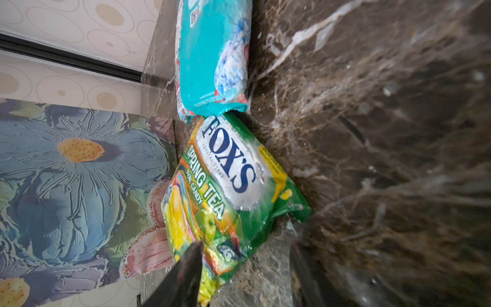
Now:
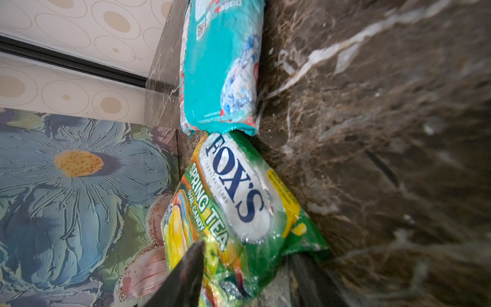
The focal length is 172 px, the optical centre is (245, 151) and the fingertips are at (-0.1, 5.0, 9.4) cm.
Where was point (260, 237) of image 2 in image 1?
[252, 204]
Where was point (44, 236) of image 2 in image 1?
[52, 216]
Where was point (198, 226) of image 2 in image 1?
[196, 200]
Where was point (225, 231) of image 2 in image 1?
[222, 202]
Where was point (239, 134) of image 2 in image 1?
[233, 116]
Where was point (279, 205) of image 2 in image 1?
[269, 175]
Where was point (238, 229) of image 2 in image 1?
[233, 199]
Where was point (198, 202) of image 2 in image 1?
[196, 179]
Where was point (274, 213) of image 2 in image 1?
[264, 182]
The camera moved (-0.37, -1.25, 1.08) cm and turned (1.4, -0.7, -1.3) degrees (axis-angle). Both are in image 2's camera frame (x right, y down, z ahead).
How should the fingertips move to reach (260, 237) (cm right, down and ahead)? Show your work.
Match in image 1: (252, 204)
Lens distortion: small
With the camera's turn undone = (252, 204) rotated by (-1.4, 0.7, 1.3) degrees = (253, 209)
Parallax in y = 209 - 237 = -28 px
Pixels from centre = 209 - 151 = 58 px
Depth = (focal length * move down - pixels from centre * move ahead) / parallax = (172 * (-1.25) - 58 * 1.08) / (-28) = (-215 - 62.64) / (-28) = -277.64 / (-28) = 9.9 cm
Right of the camera: about 0.9 cm
Down from the camera: about 4.6 cm
Offset = (right, down, depth) - fingertips = (0.9, 4.6, 9.9) - (-0.1, 5.0, 9.4) = (1.0, -0.4, 0.5) cm
Between the fingers? maybe
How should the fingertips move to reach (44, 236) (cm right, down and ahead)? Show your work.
Match in image 1: (52, 216)
Lens distortion: small
With the camera's turn undone = (52, 216) rotated by (-1.4, 0.7, 1.3) degrees = (53, 216)
Parallax in y = 216 - 236 = -20 px
Pixels from centre = 216 - 151 = 65 px
Depth = (focal length * move down - pixels from centre * move ahead) / parallax = (172 * (-1.25) - 65 * 1.08) / (-20) = (-215 - 70.2) / (-20) = -285.2 / (-20) = 14.3 cm
Right of the camera: about -16.7 cm
Down from the camera: about 6.5 cm
Offset = (right, down, depth) - fingertips = (-16.7, 6.5, 14.3) - (-0.1, 5.0, 9.4) = (-16.6, 1.5, 4.9) cm
Between the fingers? no
